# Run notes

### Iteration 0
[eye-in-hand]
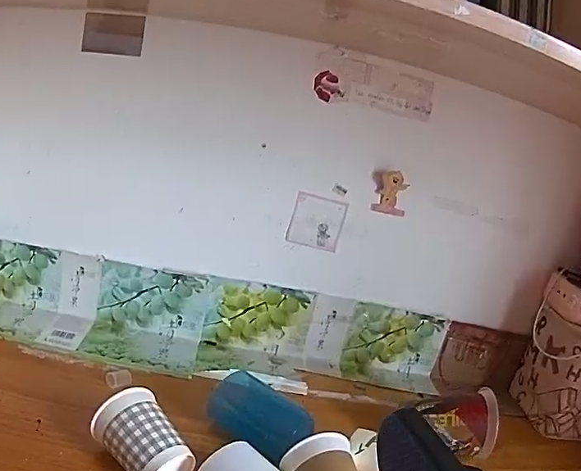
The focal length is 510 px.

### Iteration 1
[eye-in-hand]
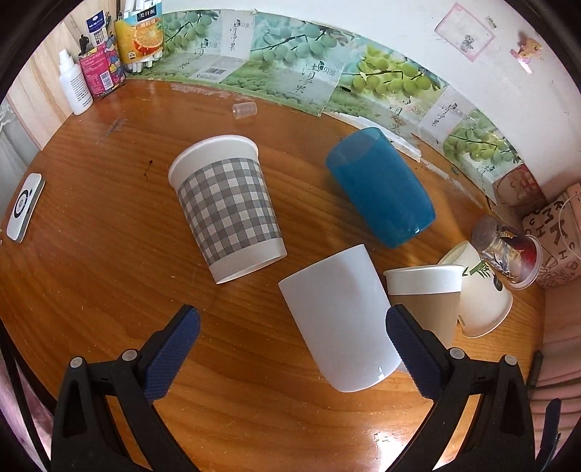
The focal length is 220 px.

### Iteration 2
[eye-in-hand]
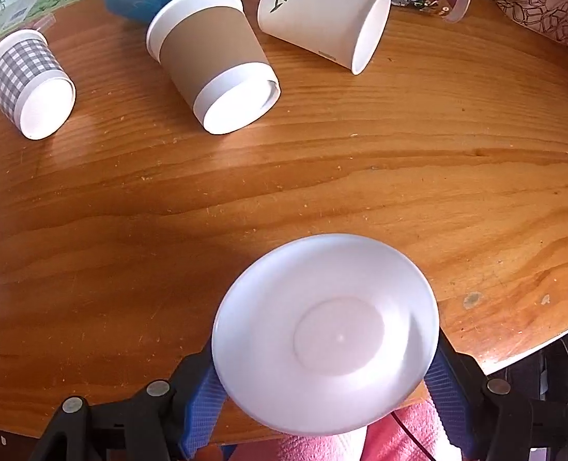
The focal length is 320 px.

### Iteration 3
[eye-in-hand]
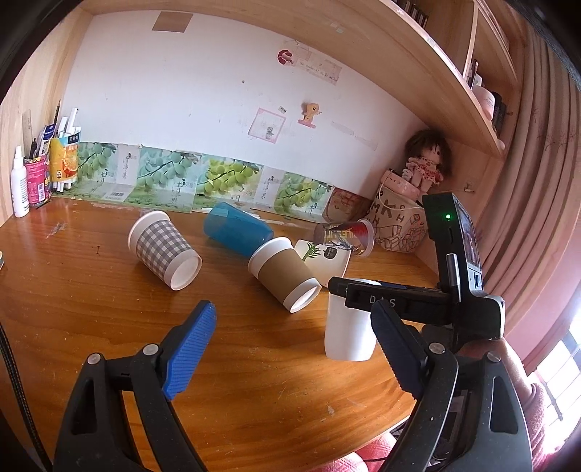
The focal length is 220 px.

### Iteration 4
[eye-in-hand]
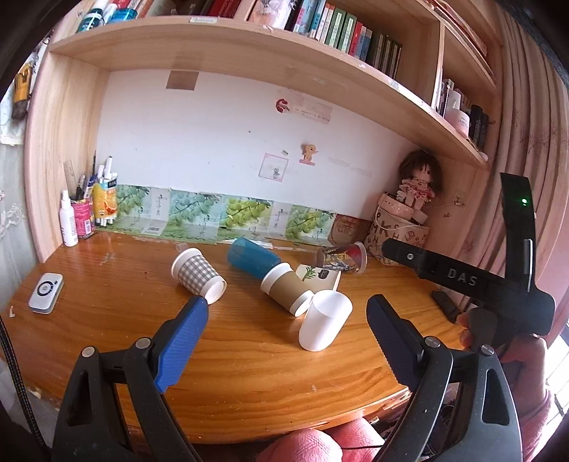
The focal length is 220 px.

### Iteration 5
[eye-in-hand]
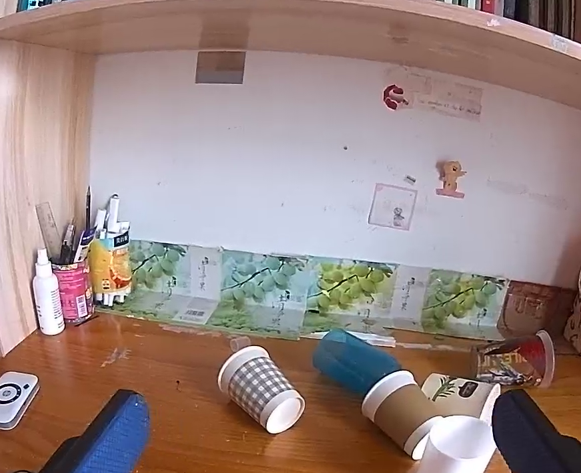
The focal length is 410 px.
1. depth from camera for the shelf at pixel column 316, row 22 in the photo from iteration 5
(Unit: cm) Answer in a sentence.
Its depth is about 41.3 cm.
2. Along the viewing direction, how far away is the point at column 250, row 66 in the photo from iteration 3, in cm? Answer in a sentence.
The depth is 37.5 cm.
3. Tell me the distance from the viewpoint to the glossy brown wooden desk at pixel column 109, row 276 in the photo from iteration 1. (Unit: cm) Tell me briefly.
Around 14.5 cm.
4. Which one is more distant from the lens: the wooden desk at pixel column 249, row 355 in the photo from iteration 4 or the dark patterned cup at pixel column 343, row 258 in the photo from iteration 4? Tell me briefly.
The dark patterned cup.
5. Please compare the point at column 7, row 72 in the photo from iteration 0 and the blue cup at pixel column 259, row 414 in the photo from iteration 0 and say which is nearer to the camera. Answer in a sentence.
That would be the blue cup at pixel column 259, row 414 in the photo from iteration 0.
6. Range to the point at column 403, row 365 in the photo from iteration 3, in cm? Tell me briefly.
Around 7.1 cm.
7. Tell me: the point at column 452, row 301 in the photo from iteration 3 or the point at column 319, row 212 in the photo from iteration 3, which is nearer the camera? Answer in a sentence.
That's the point at column 452, row 301 in the photo from iteration 3.
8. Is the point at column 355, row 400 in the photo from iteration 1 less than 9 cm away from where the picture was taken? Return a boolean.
False
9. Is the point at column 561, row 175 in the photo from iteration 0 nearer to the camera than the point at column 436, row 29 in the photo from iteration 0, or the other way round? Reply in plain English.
The point at column 436, row 29 in the photo from iteration 0, by the look of it.
